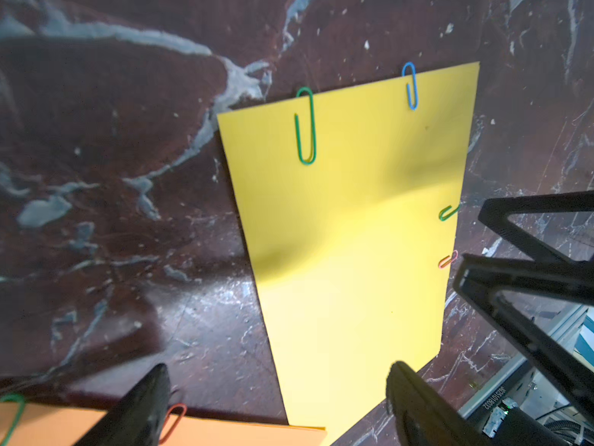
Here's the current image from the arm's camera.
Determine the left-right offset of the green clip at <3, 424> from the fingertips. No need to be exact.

9cm left, roughly.

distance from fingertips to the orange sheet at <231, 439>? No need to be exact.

approx 7cm

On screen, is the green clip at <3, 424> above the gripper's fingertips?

No.

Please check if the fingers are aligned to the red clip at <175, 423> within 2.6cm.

no

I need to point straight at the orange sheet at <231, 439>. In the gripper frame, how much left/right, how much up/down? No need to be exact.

You'd move 3cm left and 7cm down.

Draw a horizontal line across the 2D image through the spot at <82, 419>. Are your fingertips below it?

No.

